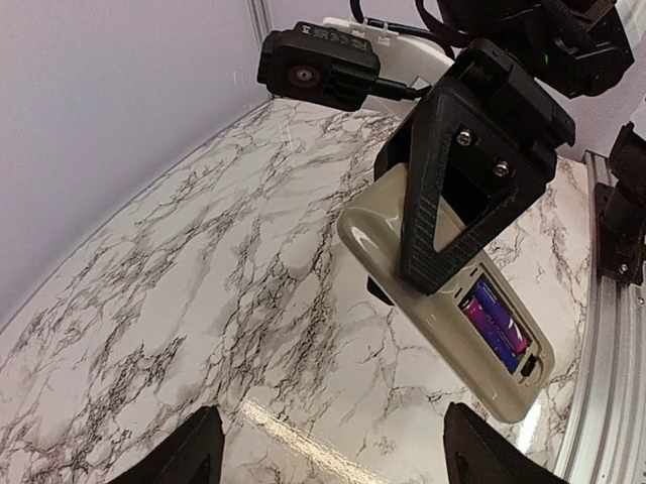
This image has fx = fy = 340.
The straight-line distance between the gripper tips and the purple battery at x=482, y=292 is 85 millimeters.
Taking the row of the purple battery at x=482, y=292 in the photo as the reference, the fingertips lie below it.
